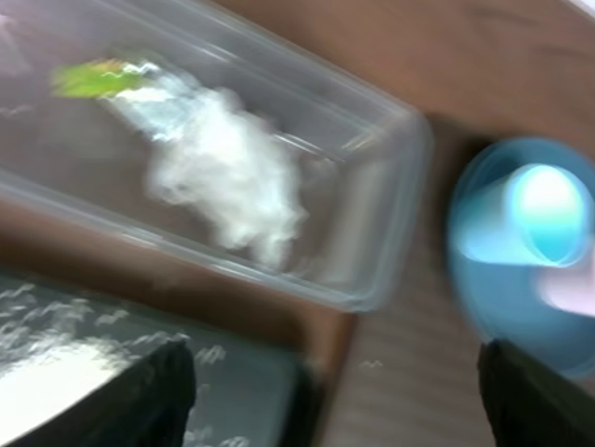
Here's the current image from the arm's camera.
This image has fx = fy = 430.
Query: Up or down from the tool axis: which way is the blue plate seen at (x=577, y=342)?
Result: down
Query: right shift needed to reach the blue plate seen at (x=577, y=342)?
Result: yes
